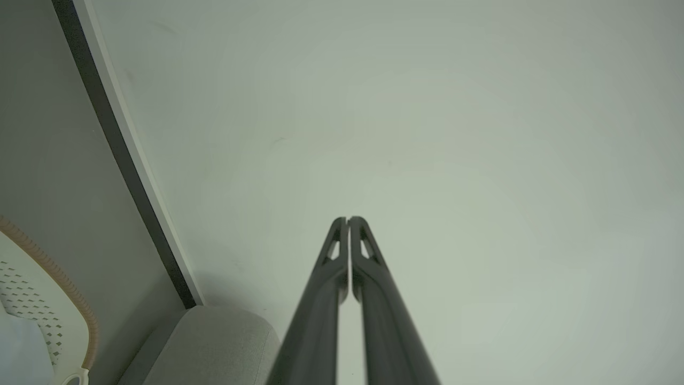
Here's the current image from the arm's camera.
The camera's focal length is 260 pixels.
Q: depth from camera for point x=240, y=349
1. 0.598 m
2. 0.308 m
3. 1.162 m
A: 1
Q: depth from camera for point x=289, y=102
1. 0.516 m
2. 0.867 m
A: 1
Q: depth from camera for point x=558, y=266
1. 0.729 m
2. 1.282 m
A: 1
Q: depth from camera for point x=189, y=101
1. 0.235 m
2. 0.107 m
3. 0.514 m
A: 3
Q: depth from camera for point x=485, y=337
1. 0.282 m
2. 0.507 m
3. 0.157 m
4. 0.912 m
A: 4
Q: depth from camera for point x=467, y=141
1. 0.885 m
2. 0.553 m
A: 2
